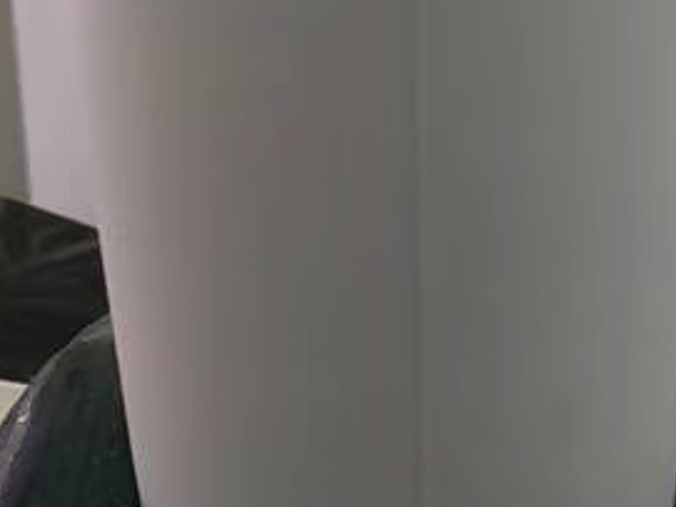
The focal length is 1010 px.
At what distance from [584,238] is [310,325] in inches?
0.61

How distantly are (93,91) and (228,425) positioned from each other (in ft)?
0.067

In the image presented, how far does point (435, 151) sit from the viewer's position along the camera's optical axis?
0.175ft

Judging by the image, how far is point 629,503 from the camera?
0.059 metres

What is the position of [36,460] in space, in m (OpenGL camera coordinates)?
(-0.019, -0.013, -0.064)

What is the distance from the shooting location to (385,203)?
2.11 inches

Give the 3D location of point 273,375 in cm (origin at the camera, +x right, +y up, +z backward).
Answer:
(-0.4, -0.7, -5.5)

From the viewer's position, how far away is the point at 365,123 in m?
0.053

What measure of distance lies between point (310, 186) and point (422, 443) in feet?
0.050

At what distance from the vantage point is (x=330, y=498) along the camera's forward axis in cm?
5.6

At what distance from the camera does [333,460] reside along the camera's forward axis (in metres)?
0.056

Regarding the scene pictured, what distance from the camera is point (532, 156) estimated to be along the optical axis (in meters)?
0.054

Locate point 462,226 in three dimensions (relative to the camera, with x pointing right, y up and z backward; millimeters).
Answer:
(7, 1, -54)

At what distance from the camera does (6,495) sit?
6.1 centimetres

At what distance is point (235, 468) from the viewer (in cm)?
5.7

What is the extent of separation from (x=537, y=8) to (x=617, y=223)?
0.49 inches

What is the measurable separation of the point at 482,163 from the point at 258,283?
0.044 ft
